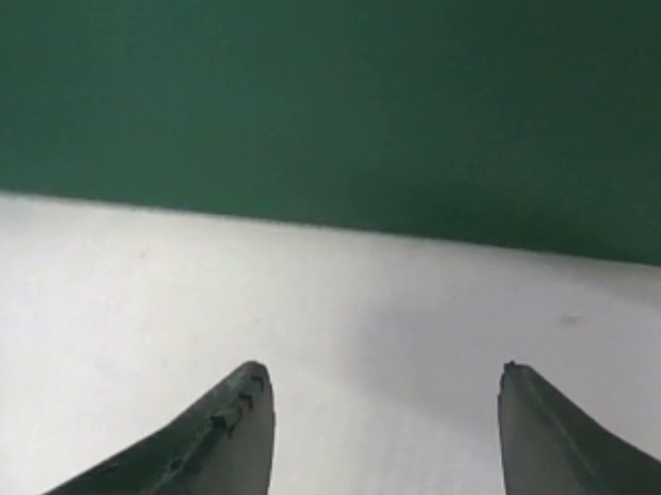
Find the distance between point x=370, y=211 and the camera. Give it in cm.
Answer:
Approx. 18.6 cm
How far do you reckon point x=217, y=298 is from point x=523, y=449? Give it in cm.
Answer:
Approx. 10.4 cm
Q: distance between point x=247, y=285 and point x=1, y=105? Give it in cm.
Answer:
Approx. 9.1 cm
